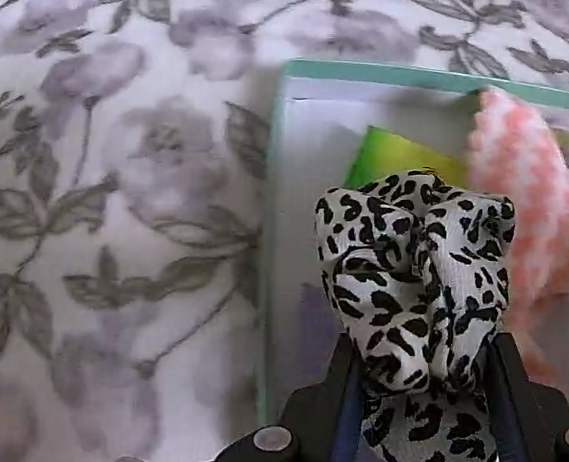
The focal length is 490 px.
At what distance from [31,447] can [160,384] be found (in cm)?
7.5

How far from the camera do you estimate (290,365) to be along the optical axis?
0.20m

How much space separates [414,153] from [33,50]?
0.25m

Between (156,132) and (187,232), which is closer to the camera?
(187,232)

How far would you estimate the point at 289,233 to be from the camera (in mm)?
221

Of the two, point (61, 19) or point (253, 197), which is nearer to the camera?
point (253, 197)

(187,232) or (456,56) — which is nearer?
(187,232)

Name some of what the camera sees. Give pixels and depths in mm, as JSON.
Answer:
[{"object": "teal-rimmed white box", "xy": [276, 234], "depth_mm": 220}, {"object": "grey floral bedspread", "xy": [28, 155], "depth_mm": 241}, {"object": "black-and-white leopard scrunchie", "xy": [418, 279], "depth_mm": 119}]

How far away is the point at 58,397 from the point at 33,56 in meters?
0.20

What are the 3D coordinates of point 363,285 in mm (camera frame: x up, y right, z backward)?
(-14, 20, -121)

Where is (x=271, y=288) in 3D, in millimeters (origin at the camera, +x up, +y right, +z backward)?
(-25, -6, -212)

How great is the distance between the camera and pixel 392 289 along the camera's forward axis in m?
0.12

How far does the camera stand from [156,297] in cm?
21.4

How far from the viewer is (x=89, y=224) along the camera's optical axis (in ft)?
0.74

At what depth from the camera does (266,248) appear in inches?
7.95

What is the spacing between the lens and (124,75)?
0.26 metres

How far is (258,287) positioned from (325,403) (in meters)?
0.13

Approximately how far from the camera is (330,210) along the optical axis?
0.14m
